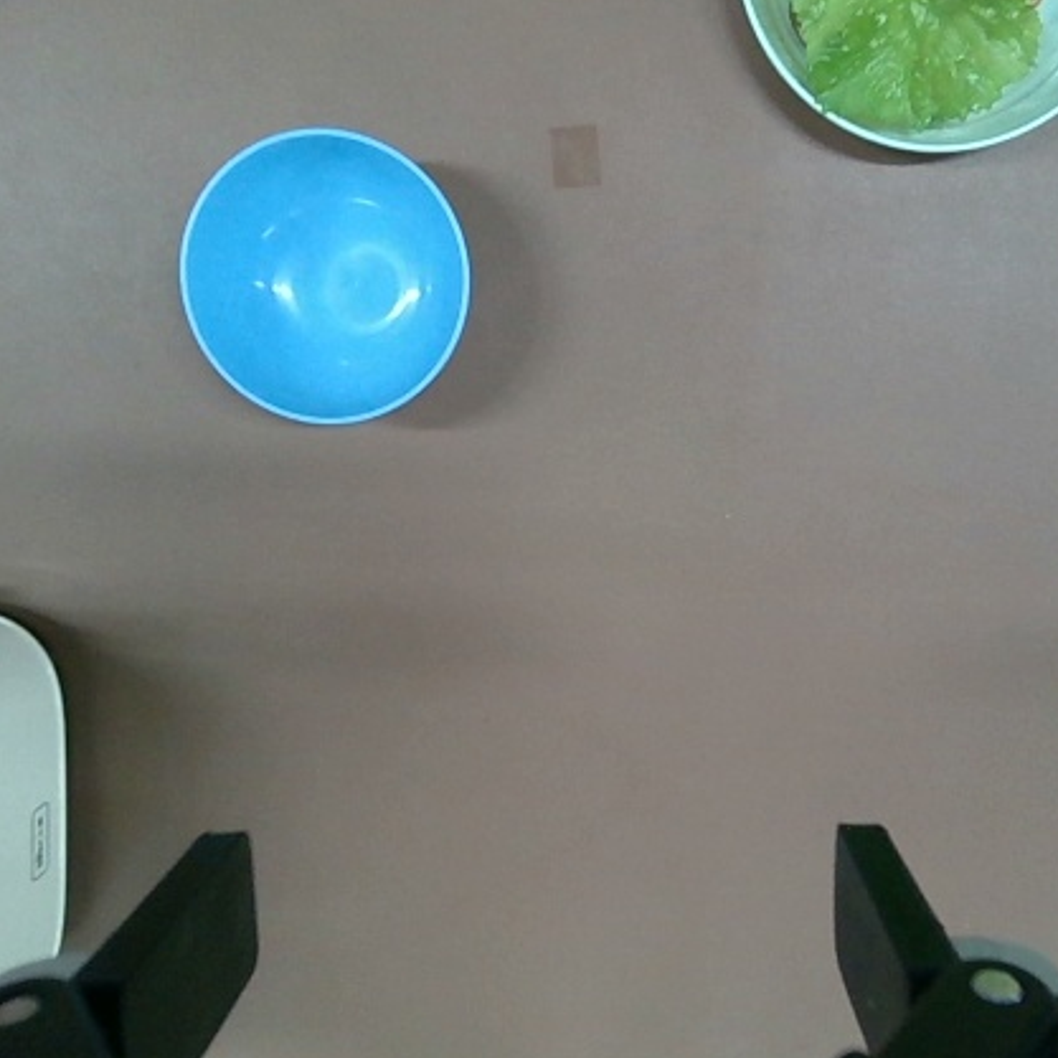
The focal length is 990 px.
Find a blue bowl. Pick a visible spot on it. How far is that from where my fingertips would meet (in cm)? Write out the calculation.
Where the fingertips would meet: pixel (550, 847), depth ≈ 16.4 cm
Blue bowl: pixel (326, 254), depth ≈ 49.8 cm
Forward = object depth - fingertip depth = 49.8 - 16.4 = 33.4 cm
Right of the fingertips ≈ -13.5 cm
Down from the fingertips ≈ -17.4 cm
Total distance = √(forward² + right² + down²) = √(33.4² + (-13.5)² + (-17.4)²) = 40.0 cm
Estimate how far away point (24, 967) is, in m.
0.512
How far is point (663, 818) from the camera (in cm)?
55.3
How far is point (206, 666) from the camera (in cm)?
54.2
